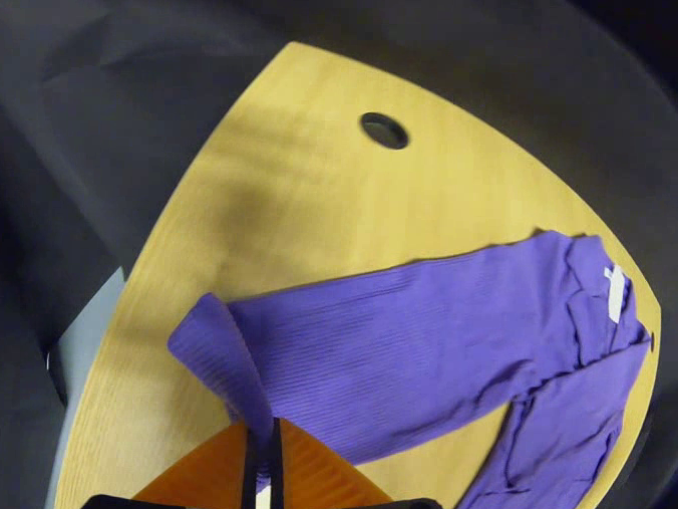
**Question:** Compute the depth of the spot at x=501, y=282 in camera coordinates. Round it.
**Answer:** 0.31 m

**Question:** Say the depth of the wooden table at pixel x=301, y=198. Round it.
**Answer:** 0.25 m

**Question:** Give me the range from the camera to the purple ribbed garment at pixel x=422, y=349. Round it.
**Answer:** 0.24 m

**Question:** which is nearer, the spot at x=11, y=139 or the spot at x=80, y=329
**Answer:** the spot at x=11, y=139

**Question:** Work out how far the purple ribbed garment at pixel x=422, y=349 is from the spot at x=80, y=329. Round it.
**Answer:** 0.98 m

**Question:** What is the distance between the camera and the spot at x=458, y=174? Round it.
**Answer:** 0.34 m

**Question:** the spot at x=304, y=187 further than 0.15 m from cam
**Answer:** yes

